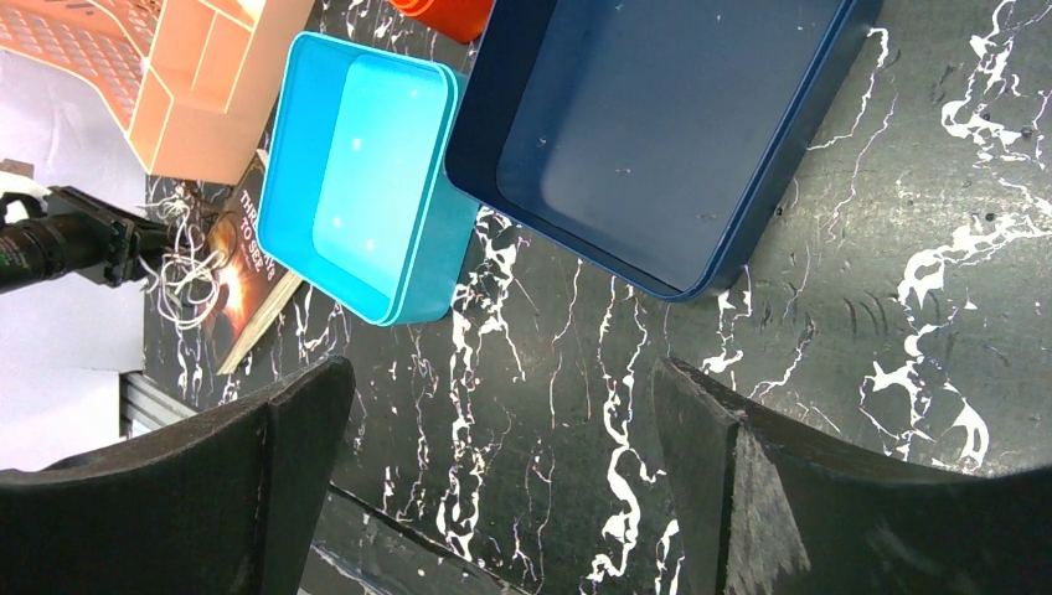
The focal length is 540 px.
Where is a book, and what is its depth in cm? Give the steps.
Location: (257, 282)
Endpoints: (249, 351), (260, 151)
Size in pixels = sqrt((260 - 249)^2 + (351 - 151)^2) = 200 px
True size: about 21.0 cm
Distance = focal length * true size / size in pixels = 540 * 21.0 / 200 = 56.7 cm
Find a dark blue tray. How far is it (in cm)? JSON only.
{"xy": [644, 105], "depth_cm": 32.1}
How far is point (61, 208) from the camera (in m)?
0.524
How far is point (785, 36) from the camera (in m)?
0.276
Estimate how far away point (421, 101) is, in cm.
42.2
